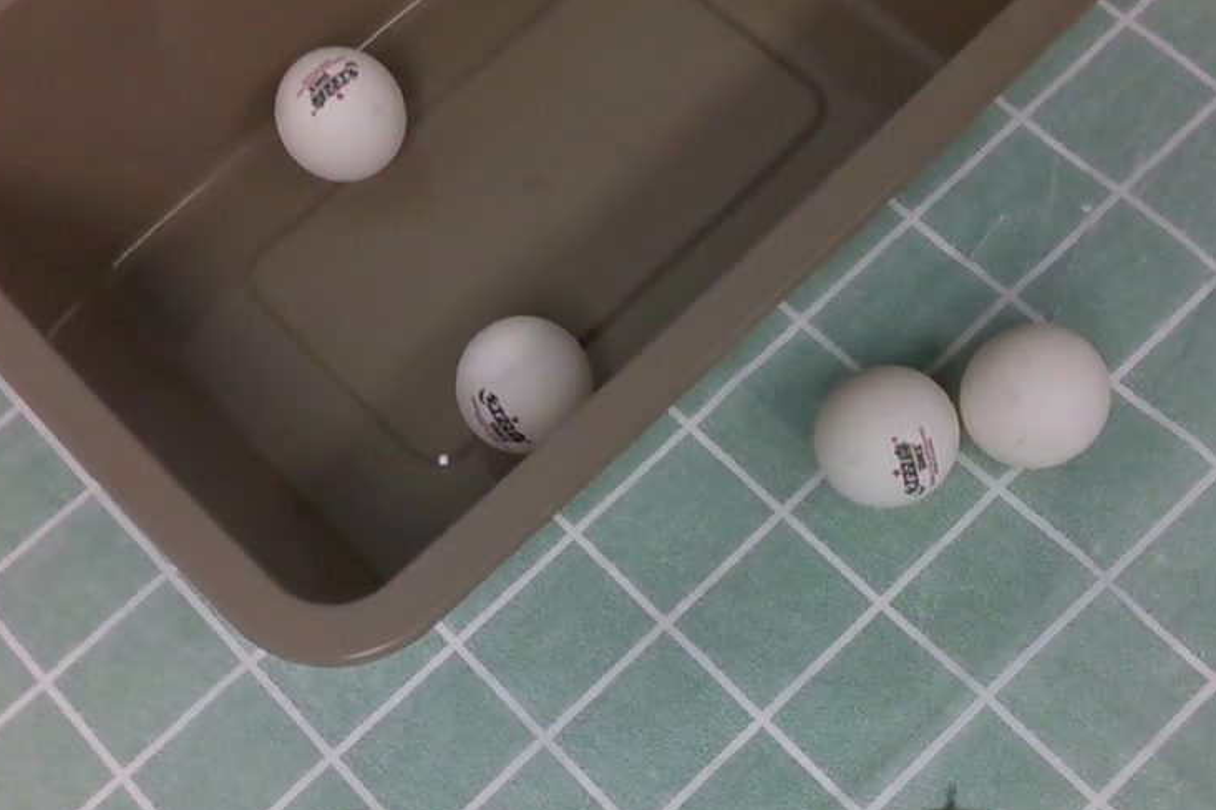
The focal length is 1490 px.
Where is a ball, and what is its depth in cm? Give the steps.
Location: (885, 425)
Edge pixels: (835, 489), (938, 385)
Apparent size = √((938 - 835)² + (489 - 385)²) = 146 px
Real size ≈ 4.0 cm
Depth = focal length · real size / apparent size = 1490 · 4.0 / 146 = 40.8 cm
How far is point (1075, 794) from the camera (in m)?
0.407
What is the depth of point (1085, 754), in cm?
41.0
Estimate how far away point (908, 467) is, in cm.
40.6
